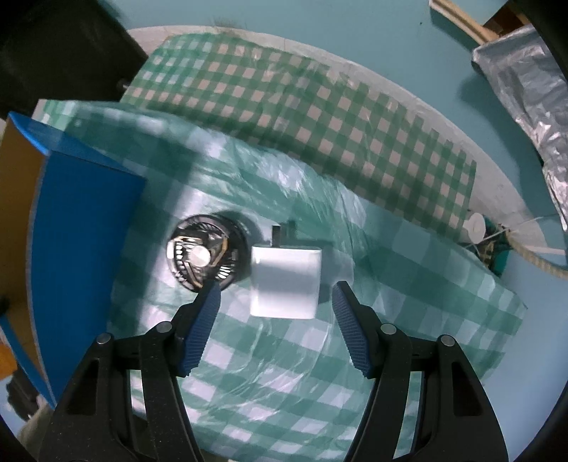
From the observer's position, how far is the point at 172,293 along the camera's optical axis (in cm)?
17.5

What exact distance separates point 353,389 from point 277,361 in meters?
0.09

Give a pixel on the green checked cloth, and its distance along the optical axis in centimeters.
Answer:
(319, 355), 17.0 centimeters

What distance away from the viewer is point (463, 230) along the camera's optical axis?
1.497 feet

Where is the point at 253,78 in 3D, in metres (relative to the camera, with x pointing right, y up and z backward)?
(-0.059, 0.412, -0.492)

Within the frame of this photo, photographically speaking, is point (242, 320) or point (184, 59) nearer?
point (242, 320)

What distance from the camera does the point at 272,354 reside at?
0.17 meters

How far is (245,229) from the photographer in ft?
0.55

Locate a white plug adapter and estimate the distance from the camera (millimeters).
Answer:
(285, 280), 143 millimeters

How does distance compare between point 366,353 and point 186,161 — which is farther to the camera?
point 186,161

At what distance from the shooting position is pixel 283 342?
171 millimetres

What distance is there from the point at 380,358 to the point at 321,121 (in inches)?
20.70

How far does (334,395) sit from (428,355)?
0.539 ft

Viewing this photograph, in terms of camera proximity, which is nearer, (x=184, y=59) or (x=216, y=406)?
(x=216, y=406)

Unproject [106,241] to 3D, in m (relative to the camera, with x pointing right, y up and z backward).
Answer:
(-0.146, -0.010, -0.148)

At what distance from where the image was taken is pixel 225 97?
50.8 cm

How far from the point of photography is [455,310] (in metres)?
0.16

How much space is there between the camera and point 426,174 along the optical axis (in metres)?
0.47

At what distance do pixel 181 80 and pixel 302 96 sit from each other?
0.38m
